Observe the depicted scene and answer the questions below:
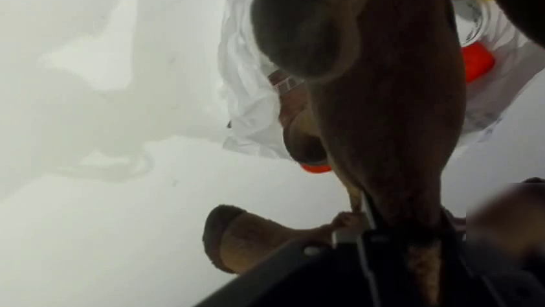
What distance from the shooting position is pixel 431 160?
0.14m

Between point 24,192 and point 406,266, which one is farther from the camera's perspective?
point 24,192

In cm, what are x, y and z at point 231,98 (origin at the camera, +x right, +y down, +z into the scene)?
(-3.5, -4.7, 41.1)

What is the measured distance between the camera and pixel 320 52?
0.12 meters

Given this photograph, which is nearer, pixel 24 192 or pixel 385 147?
pixel 385 147

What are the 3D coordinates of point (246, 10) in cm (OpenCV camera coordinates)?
(-1.9, -10.8, 35.9)

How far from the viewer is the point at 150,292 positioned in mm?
640

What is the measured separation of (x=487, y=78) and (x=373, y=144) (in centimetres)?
37.2

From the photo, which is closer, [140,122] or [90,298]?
[140,122]

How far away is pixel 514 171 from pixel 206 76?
0.47 m

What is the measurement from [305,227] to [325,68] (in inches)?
20.46

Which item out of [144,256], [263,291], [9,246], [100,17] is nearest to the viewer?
[263,291]

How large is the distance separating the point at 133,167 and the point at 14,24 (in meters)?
0.17

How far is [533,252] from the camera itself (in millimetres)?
115

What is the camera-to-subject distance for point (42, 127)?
17.18 inches

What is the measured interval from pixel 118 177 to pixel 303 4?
1.369 ft

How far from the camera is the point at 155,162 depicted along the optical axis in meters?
0.49

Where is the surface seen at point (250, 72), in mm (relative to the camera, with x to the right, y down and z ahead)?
(-17, -67, 396)

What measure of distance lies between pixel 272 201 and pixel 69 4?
1.000ft

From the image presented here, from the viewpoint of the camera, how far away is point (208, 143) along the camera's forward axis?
49.0 centimetres

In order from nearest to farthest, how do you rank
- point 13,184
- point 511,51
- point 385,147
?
1. point 385,147
2. point 511,51
3. point 13,184

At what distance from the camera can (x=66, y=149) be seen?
458 mm

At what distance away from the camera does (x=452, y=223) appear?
13.7 centimetres
